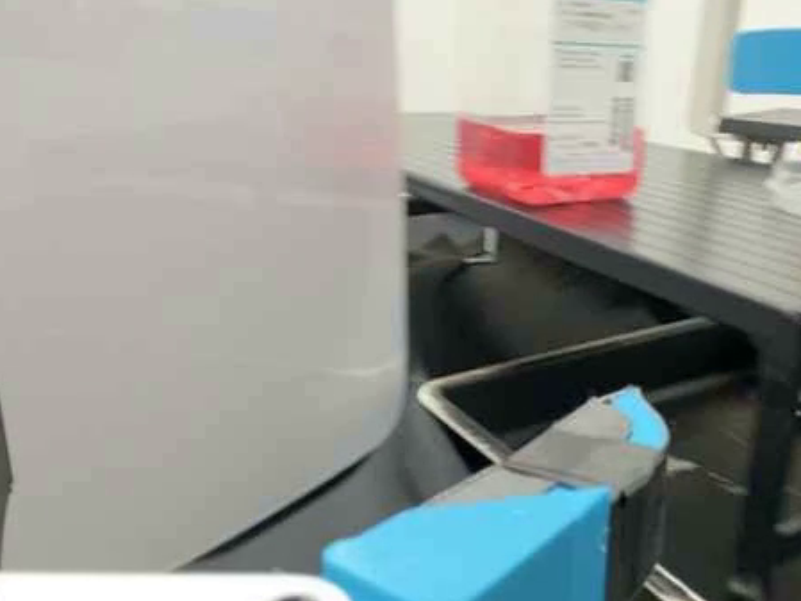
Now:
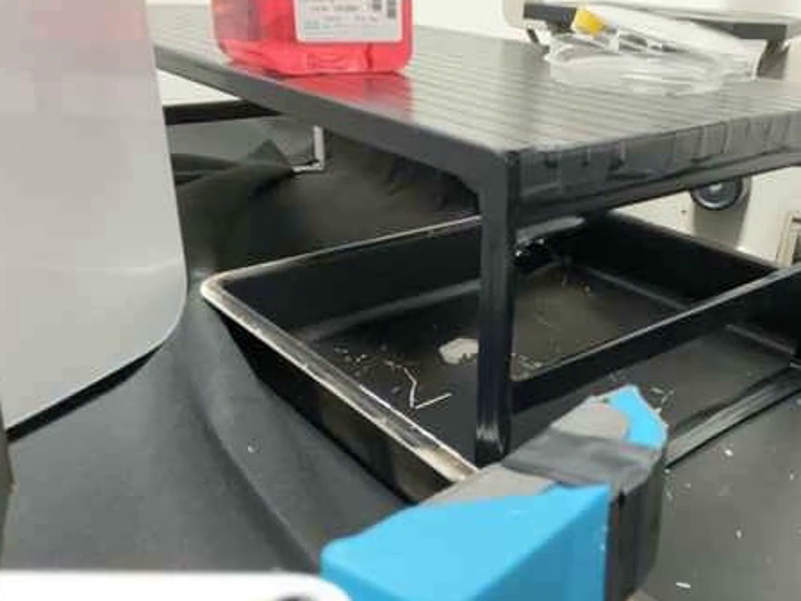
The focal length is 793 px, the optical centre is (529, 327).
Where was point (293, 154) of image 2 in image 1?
[463, 245]
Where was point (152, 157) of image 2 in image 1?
[388, 269]
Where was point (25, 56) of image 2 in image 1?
[308, 189]
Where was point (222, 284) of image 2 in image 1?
[440, 391]
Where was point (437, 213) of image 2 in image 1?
[609, 313]
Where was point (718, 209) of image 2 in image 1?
out of view
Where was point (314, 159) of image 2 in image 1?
[483, 251]
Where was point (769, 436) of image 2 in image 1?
out of view
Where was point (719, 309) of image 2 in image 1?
out of view
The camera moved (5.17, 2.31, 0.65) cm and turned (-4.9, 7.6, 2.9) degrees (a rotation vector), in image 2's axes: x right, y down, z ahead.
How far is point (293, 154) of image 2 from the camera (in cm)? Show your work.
Match in image 1: (463, 245)
Lens distortion: small
Corrected for the turn = (463, 245) rotated by (4.9, -7.6, -2.9) degrees = (348, 179)
Disparity in x = 348 - 293 = 55 px
Pixels from centre = 348 - 529 = -181 px
Depth = (focal length · move right - pixels from centre · move ahead) / disparity = (793 · 5.17 - (-181) · 0.65) / 55 = (4099.81 - (-117.65)) / 55 = 4217.46 / 55 = 76.7 cm
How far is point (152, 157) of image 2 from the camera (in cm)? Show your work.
Match in image 1: (388, 269)
Lens distortion: small
Corrected for the turn = (388, 269) rotated by (4.9, -7.6, -2.9) degrees = (270, 207)
Disparity in x = 270 - 152 = 118 px
Pixels from centre = 270 - 529 = -259 px
Depth = (focal length · move right - pixels from centre · move ahead) / disparity = (793 · 5.17 - (-259) · 0.65) / 118 = (4099.81 - (-168.35)) / 118 = 4268.16 / 118 = 36.2 cm
